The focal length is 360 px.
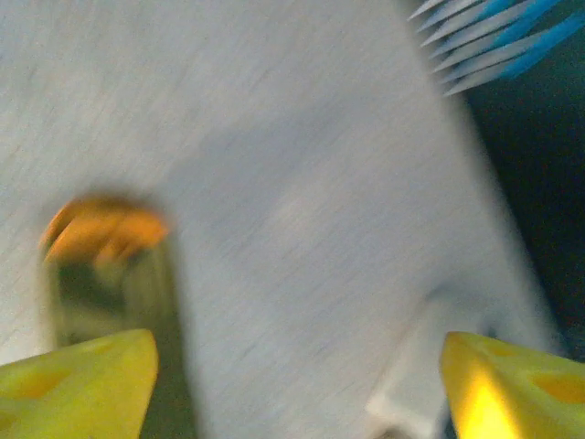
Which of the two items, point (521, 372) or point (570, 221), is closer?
point (521, 372)

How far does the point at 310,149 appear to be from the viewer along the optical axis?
33.9cm

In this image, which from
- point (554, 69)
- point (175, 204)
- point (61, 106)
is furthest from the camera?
point (554, 69)

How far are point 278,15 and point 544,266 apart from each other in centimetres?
57.3

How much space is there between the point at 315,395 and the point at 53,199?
0.28 meters

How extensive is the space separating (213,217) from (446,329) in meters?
0.29

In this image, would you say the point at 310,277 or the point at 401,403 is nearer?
the point at 310,277

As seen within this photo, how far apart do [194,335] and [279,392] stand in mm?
102

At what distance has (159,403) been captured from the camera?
0.26 m

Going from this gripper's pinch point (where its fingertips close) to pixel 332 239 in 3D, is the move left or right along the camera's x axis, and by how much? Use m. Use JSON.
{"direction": "right", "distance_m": 0.038}

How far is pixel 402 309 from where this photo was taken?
1.358ft

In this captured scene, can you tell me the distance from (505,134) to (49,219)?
1.741 feet

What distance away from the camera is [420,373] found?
37.5 centimetres

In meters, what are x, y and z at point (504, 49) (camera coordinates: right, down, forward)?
(0.252, -0.201, 0.418)

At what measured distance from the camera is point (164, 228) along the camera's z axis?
264 mm

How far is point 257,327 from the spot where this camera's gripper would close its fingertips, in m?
0.23

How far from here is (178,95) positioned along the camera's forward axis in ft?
0.89

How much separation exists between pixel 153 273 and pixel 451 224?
37.7 cm

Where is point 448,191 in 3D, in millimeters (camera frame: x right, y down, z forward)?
(205, -36, 466)

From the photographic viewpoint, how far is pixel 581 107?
407 millimetres

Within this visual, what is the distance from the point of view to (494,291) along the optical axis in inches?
20.97

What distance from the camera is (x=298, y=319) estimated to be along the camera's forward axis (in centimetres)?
33.2

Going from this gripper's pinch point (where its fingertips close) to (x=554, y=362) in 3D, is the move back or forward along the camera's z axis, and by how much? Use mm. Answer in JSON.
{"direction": "back", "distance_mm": 22}

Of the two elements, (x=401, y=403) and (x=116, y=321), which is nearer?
(x=116, y=321)

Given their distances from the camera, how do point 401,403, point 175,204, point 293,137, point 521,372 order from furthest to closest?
point 401,403 > point 293,137 > point 175,204 > point 521,372

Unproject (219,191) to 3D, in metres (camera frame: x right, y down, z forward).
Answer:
(-0.059, -0.022, 0.289)

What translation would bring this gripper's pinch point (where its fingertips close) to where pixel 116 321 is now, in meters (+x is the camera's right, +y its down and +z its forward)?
(-0.123, 0.037, 0.152)
